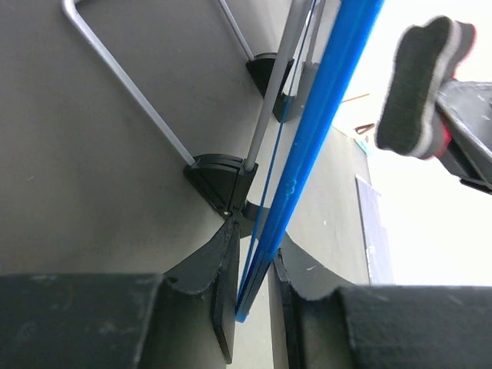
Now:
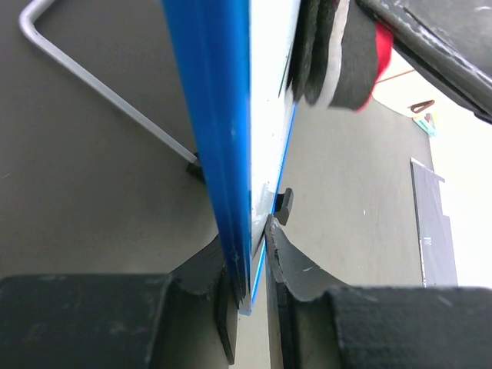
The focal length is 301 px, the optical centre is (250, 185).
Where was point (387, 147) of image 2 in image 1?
[337, 163]
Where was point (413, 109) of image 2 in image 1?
[357, 131]
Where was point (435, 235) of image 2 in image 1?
[377, 244]
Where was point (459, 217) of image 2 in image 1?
[394, 227]
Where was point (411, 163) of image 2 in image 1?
[356, 179]
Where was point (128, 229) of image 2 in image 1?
[139, 233]
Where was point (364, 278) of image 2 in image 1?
hidden
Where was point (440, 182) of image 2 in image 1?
[378, 196]
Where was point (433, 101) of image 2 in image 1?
[373, 125]
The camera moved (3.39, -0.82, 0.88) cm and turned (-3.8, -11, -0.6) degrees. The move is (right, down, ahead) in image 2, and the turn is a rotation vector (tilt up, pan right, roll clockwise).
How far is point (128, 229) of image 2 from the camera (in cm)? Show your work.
Same point in image 1: (139, 233)
Lens distortion: small
Corrected for the turn = (139, 233) rotated by (3.8, 11, 0.6) degrees = (201, 210)
Shift in x = 201 - 128 = 73 px
Pixels from centre = 201 - 250 = -49 px
Depth = (focal length · move right - pixels from centre · move ahead) / shift = (301 · 3.39 - (-49) · 0.88) / 73 = (1020.39 - (-43.12)) / 73 = 1063.51 / 73 = 14.6 cm
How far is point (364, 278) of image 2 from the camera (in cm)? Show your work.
Same point in image 1: hidden, so can't triangulate
Estimated depth ≈ 34.8 cm
